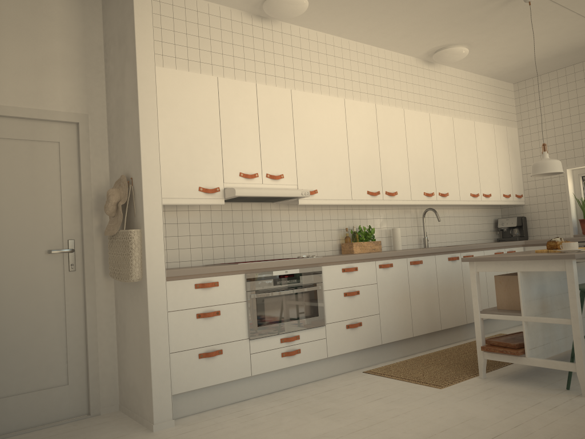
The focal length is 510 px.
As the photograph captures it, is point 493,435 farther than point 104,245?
No

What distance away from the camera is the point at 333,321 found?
3933 millimetres

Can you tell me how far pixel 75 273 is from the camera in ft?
11.1

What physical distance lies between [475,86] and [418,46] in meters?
1.28

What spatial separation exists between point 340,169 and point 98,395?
2.57 m

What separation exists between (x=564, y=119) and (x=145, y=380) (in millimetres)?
5371

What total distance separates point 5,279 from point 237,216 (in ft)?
5.61

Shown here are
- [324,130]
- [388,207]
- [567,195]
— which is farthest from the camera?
[567,195]

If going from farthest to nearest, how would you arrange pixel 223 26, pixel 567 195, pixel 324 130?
1. pixel 567 195
2. pixel 324 130
3. pixel 223 26

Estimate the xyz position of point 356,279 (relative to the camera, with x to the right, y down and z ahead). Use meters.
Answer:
(0.52, 0.52, 4.12)

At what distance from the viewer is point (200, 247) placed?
3927mm

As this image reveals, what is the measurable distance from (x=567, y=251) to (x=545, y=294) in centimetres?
41

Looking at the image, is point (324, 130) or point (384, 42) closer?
point (324, 130)

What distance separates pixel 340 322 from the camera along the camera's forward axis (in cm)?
398

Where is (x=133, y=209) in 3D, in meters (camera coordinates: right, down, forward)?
(-0.99, -0.04, 3.18)

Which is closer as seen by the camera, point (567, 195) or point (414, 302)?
point (414, 302)

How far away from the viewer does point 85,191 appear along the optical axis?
344 centimetres

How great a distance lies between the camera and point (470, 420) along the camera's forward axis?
9.17ft

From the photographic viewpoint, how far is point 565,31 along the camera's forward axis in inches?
190

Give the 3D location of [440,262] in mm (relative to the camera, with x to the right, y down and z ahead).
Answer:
(1404, 438, 4800)

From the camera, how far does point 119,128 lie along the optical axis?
3370 millimetres

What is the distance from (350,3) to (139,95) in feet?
6.20

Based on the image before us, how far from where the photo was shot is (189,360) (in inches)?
126
